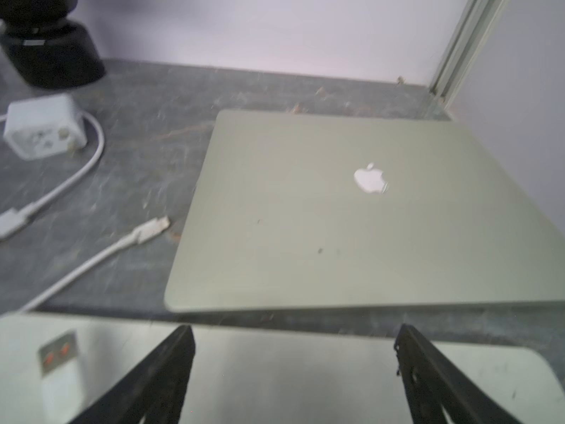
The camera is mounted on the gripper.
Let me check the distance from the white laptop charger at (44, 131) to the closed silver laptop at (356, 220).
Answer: 279 millimetres
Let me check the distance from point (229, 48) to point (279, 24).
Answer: 92 millimetres
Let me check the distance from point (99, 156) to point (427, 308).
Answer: 299 millimetres
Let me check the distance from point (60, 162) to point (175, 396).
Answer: 239 millimetres
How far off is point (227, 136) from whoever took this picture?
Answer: 240 millimetres
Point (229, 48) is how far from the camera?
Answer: 390 millimetres
